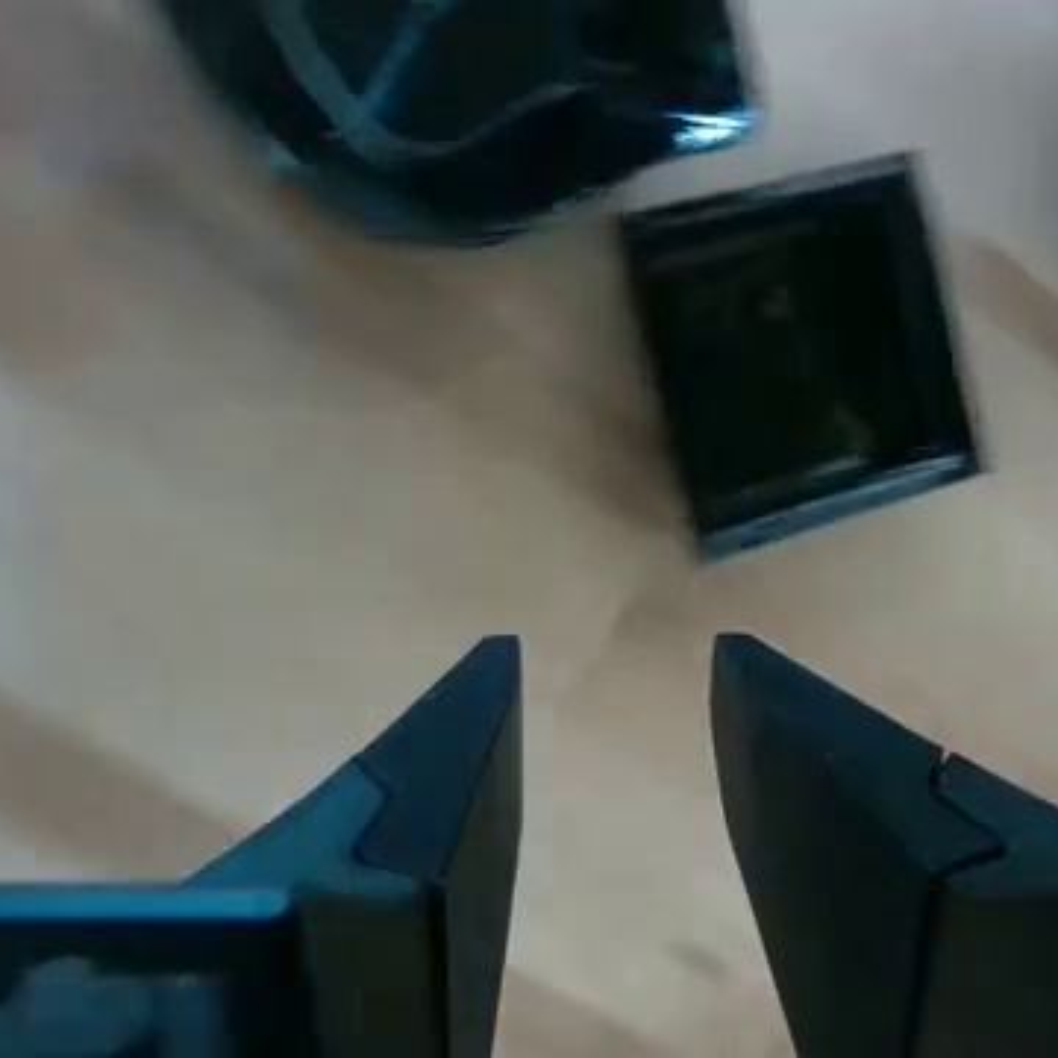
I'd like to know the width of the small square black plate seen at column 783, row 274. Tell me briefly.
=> Somewhere near 5.8 cm.
